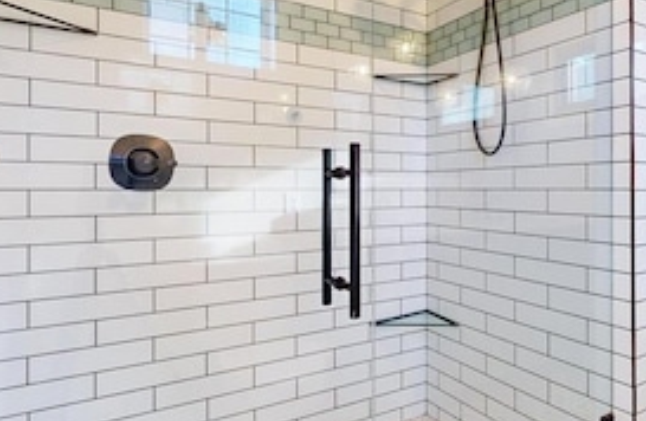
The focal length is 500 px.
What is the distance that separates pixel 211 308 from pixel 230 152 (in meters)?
0.52

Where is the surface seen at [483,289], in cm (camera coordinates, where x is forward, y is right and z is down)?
(175, 62, 30)

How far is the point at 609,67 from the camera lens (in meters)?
1.26

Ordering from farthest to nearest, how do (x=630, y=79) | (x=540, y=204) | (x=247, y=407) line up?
(x=247, y=407), (x=540, y=204), (x=630, y=79)

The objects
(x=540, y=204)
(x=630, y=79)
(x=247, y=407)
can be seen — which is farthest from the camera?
(x=247, y=407)

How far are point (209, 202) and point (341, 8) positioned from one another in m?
0.87

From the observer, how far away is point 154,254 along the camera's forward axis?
5.60 feet

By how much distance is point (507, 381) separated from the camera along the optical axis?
163 centimetres

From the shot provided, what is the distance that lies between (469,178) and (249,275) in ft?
2.88

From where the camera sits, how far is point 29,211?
5.19 ft

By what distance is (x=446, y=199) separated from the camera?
1946mm

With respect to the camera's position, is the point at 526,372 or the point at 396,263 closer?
the point at 526,372

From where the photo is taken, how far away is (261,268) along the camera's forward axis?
1.83 m

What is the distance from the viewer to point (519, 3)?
1641mm

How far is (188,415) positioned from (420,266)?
0.99 metres

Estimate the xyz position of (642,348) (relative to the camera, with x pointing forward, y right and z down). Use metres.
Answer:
(1.17, 0.88, 0.38)

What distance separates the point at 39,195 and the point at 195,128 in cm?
45

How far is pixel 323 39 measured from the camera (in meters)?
1.92

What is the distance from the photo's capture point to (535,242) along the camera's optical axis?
1529mm

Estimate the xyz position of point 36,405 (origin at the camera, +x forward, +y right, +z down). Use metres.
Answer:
(1.57, -0.75, 0.56)

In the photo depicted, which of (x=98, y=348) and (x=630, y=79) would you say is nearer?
(x=630, y=79)

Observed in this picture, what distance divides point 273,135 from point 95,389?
0.96m
